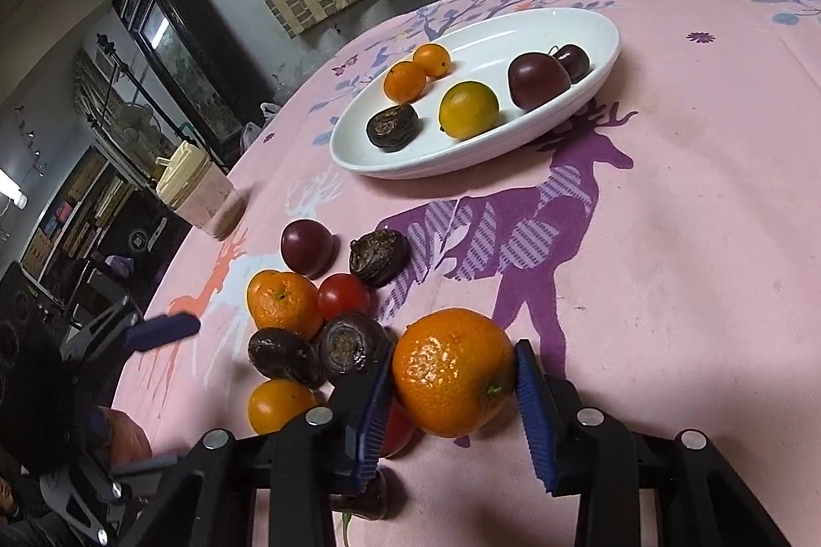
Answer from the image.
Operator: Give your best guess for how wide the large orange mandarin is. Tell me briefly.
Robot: That'd be about 3.9cm.
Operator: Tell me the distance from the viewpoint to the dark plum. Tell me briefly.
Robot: Somewhere near 22.3cm.
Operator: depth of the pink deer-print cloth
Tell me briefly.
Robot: It's 12.2cm away.
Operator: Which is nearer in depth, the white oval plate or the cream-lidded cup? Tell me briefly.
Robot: The white oval plate is nearer the lens.
